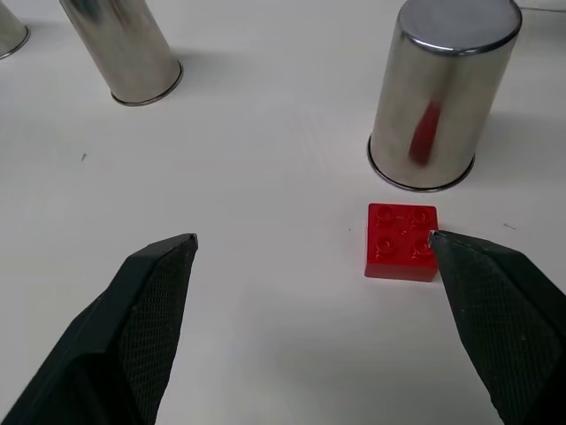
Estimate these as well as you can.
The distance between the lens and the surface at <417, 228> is 16 centimeters.
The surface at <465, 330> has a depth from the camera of 8 centimeters.
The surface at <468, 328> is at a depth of 8 centimeters.
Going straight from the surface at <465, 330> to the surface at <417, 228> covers 8 centimeters.
